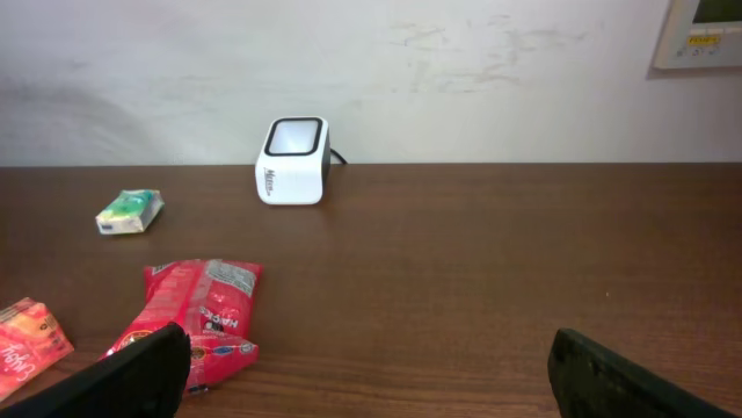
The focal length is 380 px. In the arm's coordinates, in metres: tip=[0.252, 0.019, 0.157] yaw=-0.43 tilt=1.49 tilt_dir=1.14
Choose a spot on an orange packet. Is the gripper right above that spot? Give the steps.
Orange packet: pixel (35, 344)
Where the gripper would land: below the image
Gap right in the image ≈ -0.261 m
Gap up in the image ≈ 0.130 m
Image right, in the arm's axes = (cos(yaw), sin(yaw)) = (cos(-0.43), sin(-0.43)) = (0.909, -0.417)
Image up, in the arm's axes = (-sin(yaw), cos(yaw)) = (0.417, 0.909)
Move = gap right × image right + gap up × image up = -0.261 × (0.909, -0.417) + 0.130 × (0.417, 0.909) = (-0.183, 0.227) m
Target = tip + move = (0.252, 0.019) + (-0.183, 0.227) = (0.069, 0.246) m
Length of the move = √((-0.183)² + 0.227²) = 0.292 m
Lined up (within 0.02 m)? 0.292 ≥ 0.02, so no
